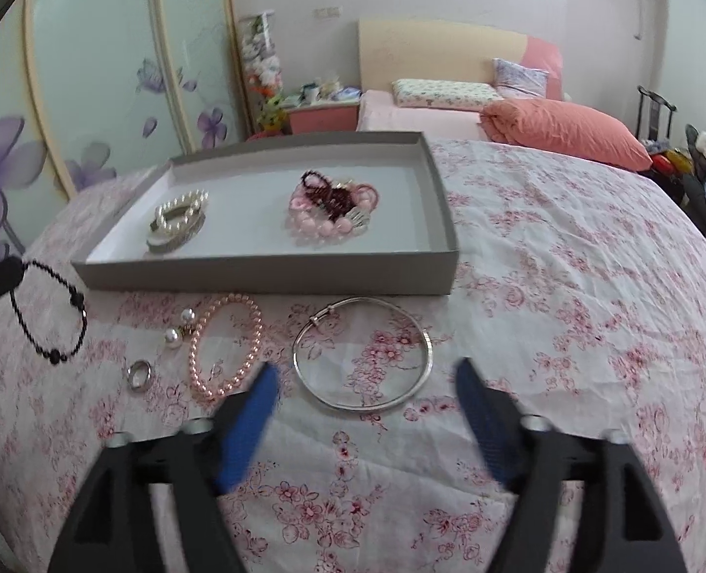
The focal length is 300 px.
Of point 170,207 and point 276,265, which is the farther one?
point 170,207

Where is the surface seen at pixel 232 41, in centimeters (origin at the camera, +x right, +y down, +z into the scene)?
(-87.7, -171.9, 148.7)

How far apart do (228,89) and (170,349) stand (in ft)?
7.110

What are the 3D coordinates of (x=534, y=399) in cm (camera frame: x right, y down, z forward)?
(9.1, 5.8, 12.6)

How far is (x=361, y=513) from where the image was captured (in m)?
0.102

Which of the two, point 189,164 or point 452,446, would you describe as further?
point 189,164

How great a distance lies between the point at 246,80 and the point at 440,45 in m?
1.355

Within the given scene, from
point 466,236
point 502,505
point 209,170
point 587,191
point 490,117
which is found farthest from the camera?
point 490,117

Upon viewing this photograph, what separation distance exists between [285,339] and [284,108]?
6.542 ft

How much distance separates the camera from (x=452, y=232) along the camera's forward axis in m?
0.170

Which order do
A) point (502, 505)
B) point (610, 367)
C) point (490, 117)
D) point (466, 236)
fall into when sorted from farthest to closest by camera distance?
point (490, 117) → point (466, 236) → point (610, 367) → point (502, 505)

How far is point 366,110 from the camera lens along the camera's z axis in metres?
1.473

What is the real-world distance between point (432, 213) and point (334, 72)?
2119 mm

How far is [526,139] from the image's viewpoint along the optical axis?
85.9cm

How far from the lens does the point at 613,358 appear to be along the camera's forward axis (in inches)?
5.16

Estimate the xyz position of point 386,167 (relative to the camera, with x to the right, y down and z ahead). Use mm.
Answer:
(35, -125, 300)

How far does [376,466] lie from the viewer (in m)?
0.116

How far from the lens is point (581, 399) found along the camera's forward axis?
120 millimetres

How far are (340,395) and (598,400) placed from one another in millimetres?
142

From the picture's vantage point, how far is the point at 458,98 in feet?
4.606

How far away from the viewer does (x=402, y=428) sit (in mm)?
128

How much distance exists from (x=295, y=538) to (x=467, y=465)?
8.2 cm

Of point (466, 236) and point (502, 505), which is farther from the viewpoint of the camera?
point (466, 236)
